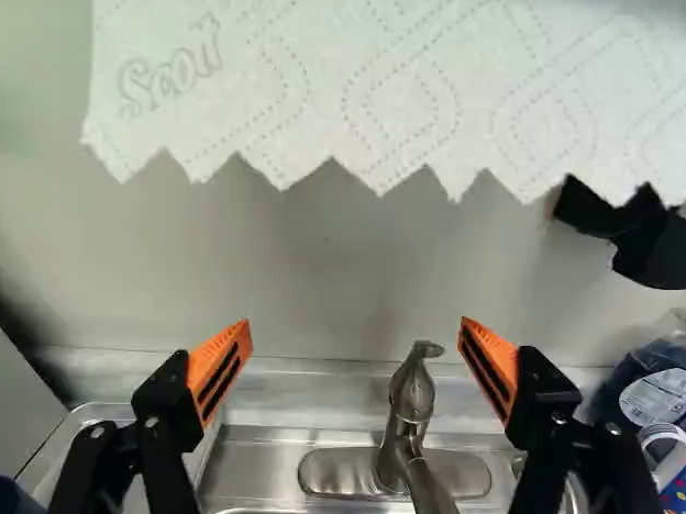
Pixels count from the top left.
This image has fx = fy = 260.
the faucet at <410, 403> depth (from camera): 25.8 centimeters
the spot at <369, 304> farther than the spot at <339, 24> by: 28.3 centimeters
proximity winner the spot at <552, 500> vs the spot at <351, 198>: the spot at <552, 500>
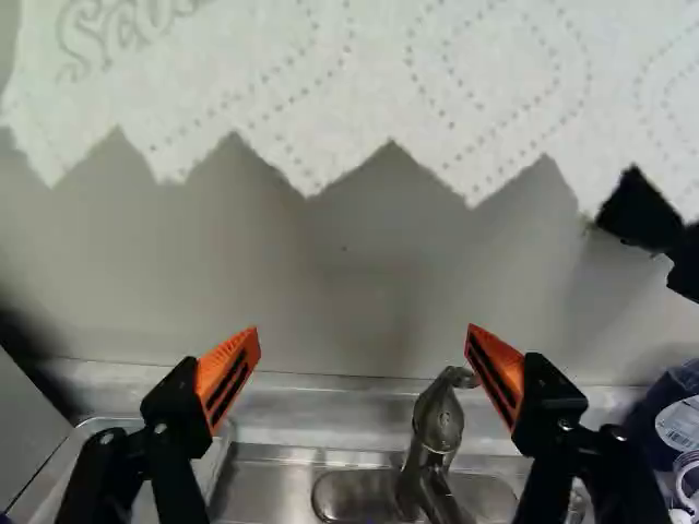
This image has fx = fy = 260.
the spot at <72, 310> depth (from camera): 33.3 centimeters
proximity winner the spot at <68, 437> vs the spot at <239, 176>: the spot at <239, 176>
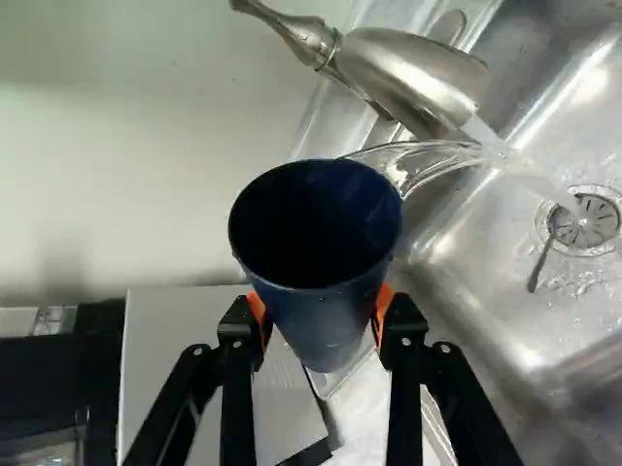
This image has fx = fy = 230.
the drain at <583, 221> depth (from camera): 35.2 centimeters
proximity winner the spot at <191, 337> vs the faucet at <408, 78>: the faucet at <408, 78>
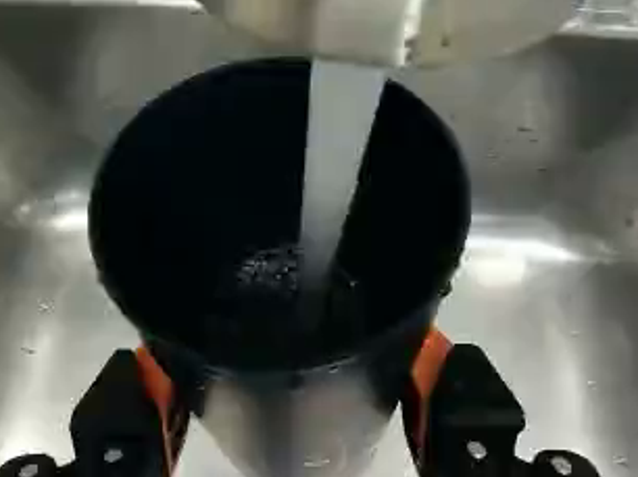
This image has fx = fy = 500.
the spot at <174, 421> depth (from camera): 14.7 centimeters
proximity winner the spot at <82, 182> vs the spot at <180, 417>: the spot at <180, 417>
